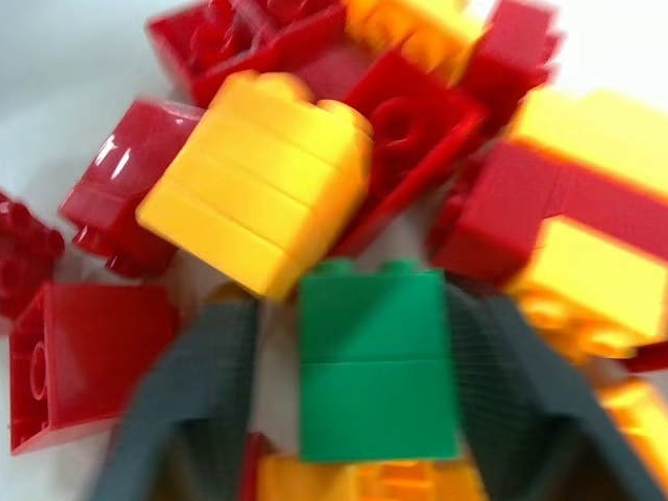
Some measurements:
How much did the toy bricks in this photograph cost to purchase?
The price of the bricks cannot be determined from the photograph.
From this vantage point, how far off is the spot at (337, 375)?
8.3 centimeters
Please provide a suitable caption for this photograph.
A dark gripper reaches into a pile of colourful toy building bricks on a pale surface.
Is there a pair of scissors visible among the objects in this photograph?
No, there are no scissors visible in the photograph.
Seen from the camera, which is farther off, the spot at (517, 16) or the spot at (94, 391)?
the spot at (517, 16)
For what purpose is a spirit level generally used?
A spirit level is used to check whether a surface is perfectly horizontal or vertical.
